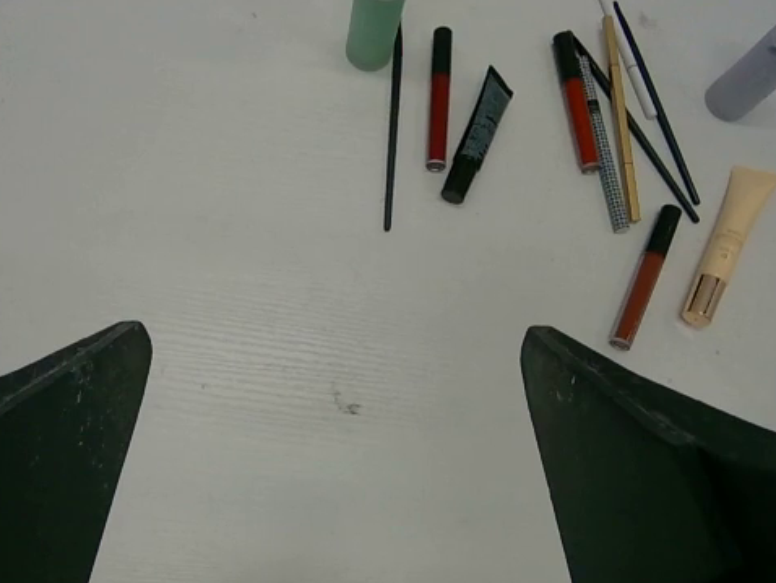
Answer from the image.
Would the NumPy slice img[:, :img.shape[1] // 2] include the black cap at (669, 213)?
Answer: no
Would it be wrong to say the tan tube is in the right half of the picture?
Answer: no
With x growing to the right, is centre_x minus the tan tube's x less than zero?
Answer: yes
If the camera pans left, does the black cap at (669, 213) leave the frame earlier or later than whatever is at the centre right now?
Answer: earlier
